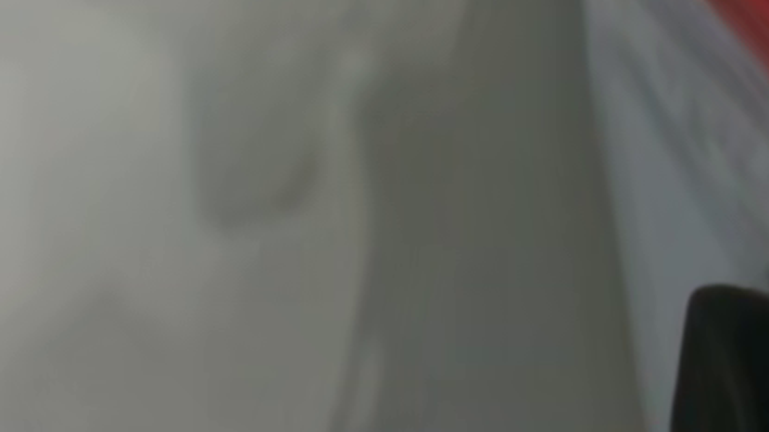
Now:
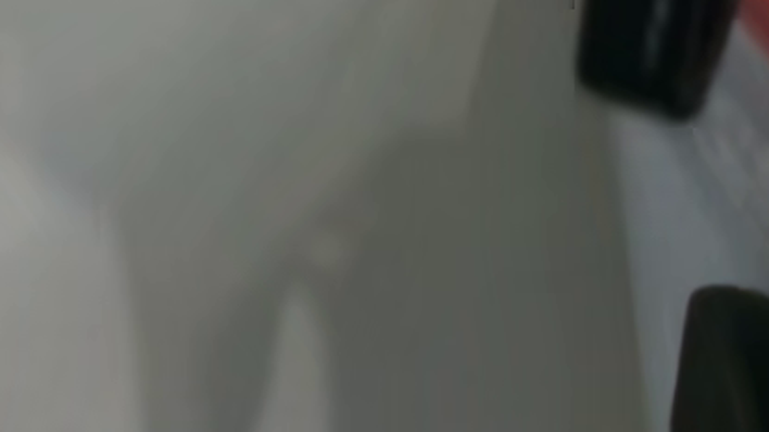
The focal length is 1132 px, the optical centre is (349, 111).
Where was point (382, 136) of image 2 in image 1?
[421, 33]
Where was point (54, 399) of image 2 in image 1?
[89, 255]
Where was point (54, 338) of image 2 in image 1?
[91, 197]
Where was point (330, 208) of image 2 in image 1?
[368, 97]
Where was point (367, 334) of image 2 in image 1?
[403, 219]
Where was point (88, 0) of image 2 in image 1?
out of view
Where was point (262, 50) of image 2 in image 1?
out of view
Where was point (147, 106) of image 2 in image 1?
out of view
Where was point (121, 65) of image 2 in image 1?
out of view
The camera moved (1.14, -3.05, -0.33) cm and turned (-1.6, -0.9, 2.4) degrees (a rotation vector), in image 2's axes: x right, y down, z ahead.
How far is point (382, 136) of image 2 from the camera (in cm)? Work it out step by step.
In image 1: (421, 33)
Lens distortion: small
Corrected for the turn = (421, 33) rotated by (1.6, 0.9, -2.4) degrees = (435, -2)
Disparity in y = -2 - 136 = -138 px
Pixels from centre = -2 - 111 = -113 px
Depth = (focal length · move down - pixels from centre · move ahead) / disparity = (1132 · (-3.05) - (-113) · (-0.33)) / (-138) = (-3452.6 - 37.29) / (-138) = -3489.89 / (-138) = 25.3 cm
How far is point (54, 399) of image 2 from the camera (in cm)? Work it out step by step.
In image 1: (89, 255)
Lens distortion: small
Corrected for the turn = (89, 255) rotated by (1.6, 0.9, -2.4) degrees = (114, 233)
Disparity in y = 233 - 399 = -166 px
Pixels from centre = 233 - 111 = 122 px
Depth = (focal length · move down - pixels from centre · move ahead) / disparity = (1132 · (-3.05) - 122 · (-0.33)) / (-166) = (-3452.6 - (-40.26)) / (-166) = -3412.34 / (-166) = 20.6 cm
